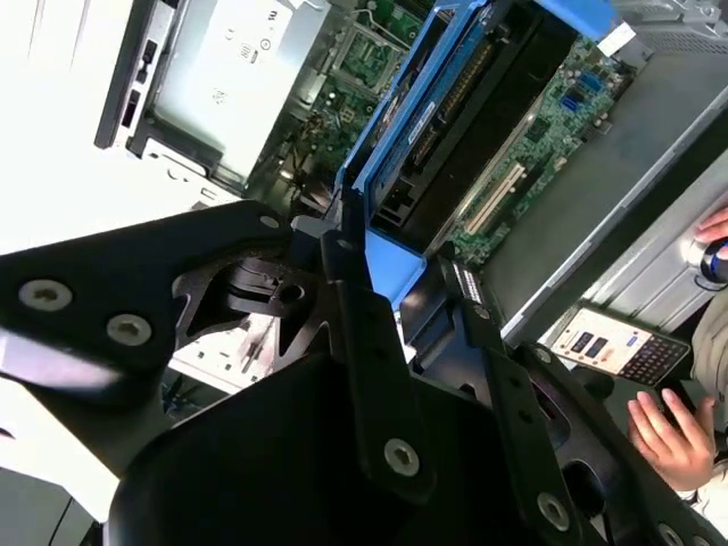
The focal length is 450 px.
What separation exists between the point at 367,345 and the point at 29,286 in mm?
54

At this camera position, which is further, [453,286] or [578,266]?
[578,266]

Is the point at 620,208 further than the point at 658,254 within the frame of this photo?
No

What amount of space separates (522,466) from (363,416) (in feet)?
0.096

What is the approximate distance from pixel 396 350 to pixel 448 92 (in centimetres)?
8.5

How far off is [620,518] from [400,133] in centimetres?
11.7

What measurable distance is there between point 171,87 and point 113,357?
287 mm

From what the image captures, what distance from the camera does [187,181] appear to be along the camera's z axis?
31.5 centimetres

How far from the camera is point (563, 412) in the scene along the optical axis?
106 mm

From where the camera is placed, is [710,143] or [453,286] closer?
[453,286]

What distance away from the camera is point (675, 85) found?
0.346m

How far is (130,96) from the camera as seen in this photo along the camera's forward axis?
29.3 cm

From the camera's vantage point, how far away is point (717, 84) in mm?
301

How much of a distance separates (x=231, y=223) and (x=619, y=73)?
439 millimetres

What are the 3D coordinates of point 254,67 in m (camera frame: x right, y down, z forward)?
(-0.070, -0.132, 0.291)

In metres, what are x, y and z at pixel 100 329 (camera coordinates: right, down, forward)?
(-0.038, 0.009, 0.065)

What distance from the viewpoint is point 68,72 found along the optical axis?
44.8 cm

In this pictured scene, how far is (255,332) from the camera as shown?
0.581m

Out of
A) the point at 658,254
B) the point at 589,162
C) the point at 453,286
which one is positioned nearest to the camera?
the point at 453,286

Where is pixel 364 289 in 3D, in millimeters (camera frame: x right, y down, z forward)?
(1, 4, 98)

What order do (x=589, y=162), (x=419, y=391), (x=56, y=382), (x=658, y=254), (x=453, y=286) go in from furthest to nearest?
1. (x=658, y=254)
2. (x=589, y=162)
3. (x=453, y=286)
4. (x=419, y=391)
5. (x=56, y=382)

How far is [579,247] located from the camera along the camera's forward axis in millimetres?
329

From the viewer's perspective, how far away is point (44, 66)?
0.447 m
